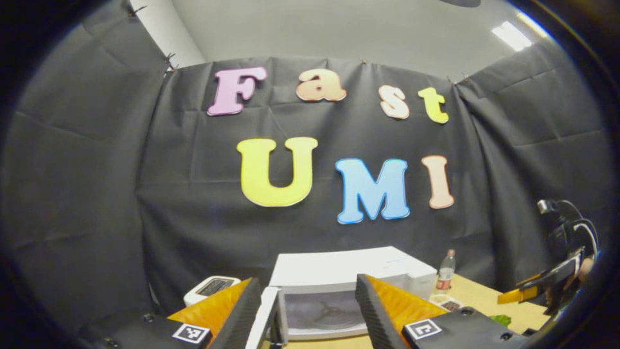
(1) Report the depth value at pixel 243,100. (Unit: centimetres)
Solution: 94.9 centimetres
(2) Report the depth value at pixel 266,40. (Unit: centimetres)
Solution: 192.5 centimetres
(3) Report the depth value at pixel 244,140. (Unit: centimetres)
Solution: 87.7 centimetres
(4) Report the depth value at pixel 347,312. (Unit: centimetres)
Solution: 52.1 centimetres
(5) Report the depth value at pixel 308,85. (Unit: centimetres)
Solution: 100.1 centimetres
